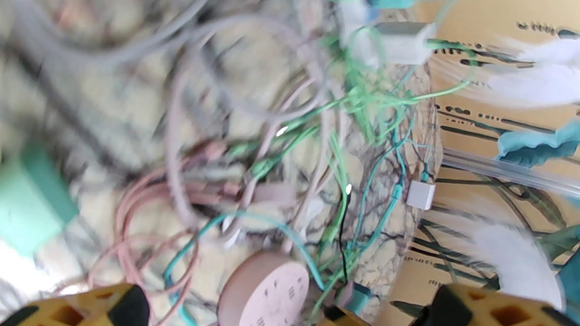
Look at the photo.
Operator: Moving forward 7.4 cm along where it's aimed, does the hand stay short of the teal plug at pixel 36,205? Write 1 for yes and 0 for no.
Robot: 0
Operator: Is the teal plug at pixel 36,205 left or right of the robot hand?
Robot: left
